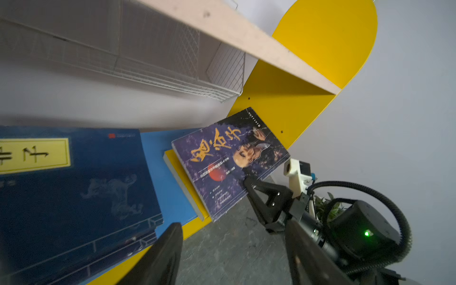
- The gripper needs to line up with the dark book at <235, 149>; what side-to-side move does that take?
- 0.012 m to the right.
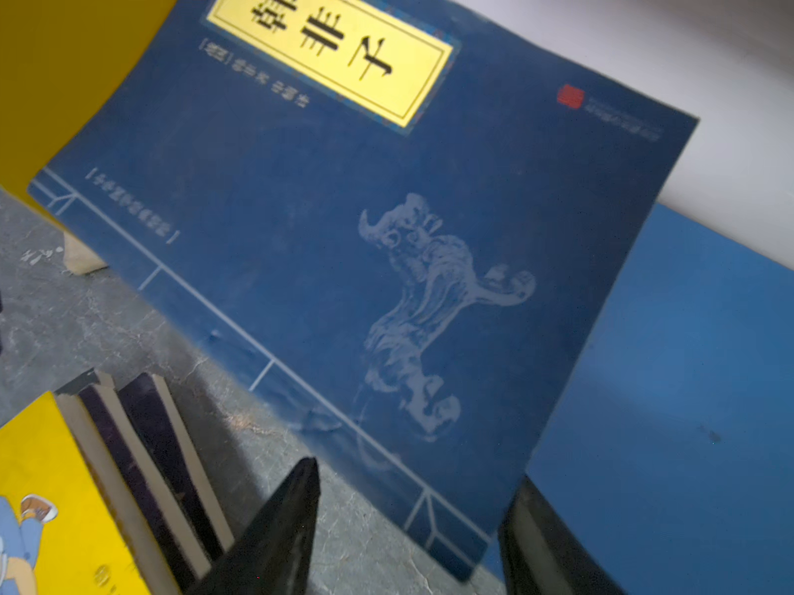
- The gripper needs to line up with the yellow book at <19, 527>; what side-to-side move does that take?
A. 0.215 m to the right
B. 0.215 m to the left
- B
